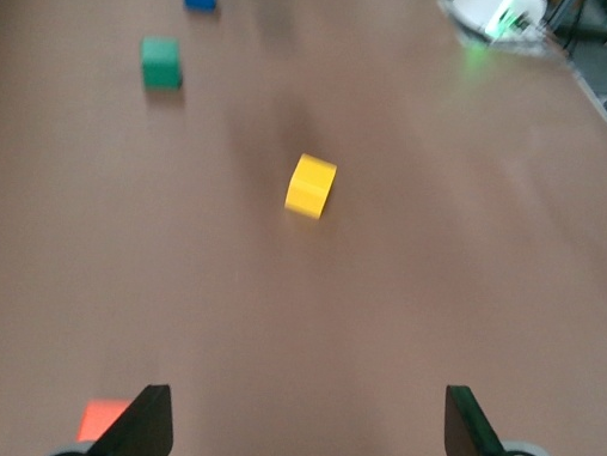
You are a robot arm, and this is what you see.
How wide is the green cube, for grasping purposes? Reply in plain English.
Something like 5.1 centimeters.
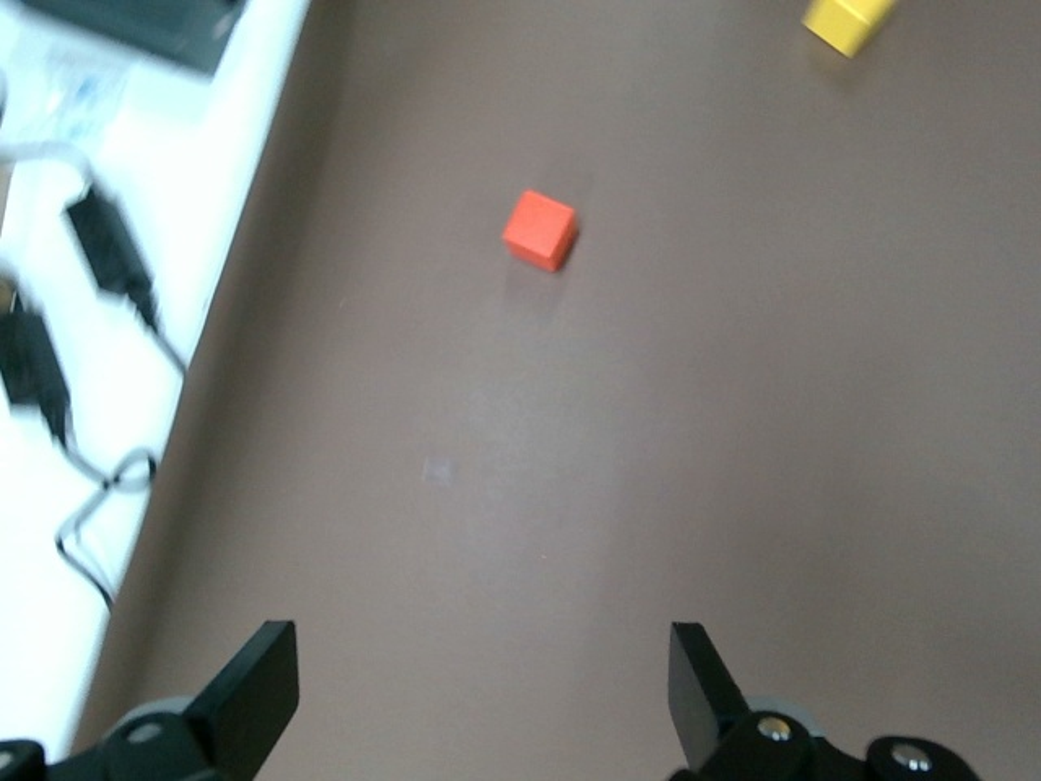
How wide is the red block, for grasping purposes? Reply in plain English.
Something like 6.1 centimeters.
